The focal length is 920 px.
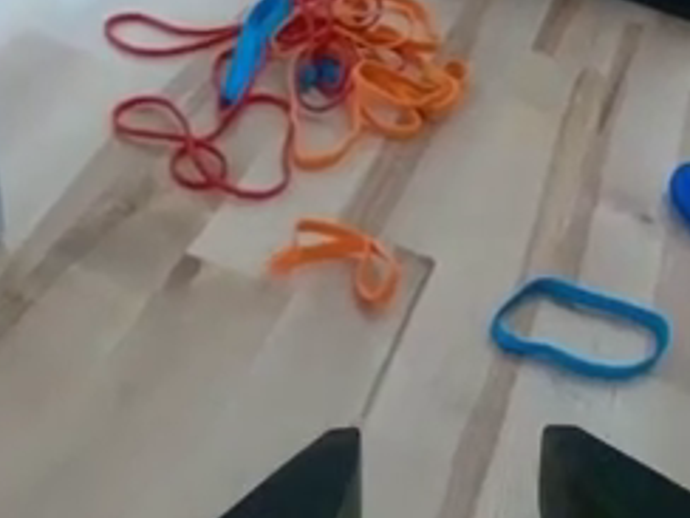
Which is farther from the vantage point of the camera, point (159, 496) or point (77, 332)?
point (77, 332)

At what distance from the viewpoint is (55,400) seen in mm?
292

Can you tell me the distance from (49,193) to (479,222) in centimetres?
17.3

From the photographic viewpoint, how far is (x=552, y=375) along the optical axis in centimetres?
33.0

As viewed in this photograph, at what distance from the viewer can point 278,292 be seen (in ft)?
1.114

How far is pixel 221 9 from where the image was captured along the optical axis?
475mm

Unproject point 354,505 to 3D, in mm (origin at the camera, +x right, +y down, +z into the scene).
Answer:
(1, 24, 87)

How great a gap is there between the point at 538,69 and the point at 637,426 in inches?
8.95

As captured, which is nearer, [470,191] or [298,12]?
[470,191]

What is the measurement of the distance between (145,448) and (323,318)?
0.271ft

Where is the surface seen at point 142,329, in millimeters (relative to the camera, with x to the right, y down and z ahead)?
(-70, 25, 318)

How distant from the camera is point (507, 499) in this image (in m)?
0.289

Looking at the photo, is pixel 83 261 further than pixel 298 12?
No

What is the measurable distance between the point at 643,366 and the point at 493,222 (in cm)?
8.9

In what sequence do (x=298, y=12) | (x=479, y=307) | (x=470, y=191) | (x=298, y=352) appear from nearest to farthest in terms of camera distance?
(x=298, y=352)
(x=479, y=307)
(x=470, y=191)
(x=298, y=12)

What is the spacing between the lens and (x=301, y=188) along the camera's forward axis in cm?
38.3

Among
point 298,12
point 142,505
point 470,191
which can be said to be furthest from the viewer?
point 298,12

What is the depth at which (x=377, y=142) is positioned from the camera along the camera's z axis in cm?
41.3

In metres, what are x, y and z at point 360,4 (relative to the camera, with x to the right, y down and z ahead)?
(0.008, -0.129, 0.472)

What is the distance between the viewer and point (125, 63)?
1.408ft

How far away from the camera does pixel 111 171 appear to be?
37.4 centimetres

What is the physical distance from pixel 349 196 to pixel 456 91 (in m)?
0.092

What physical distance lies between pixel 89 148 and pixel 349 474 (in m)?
0.317
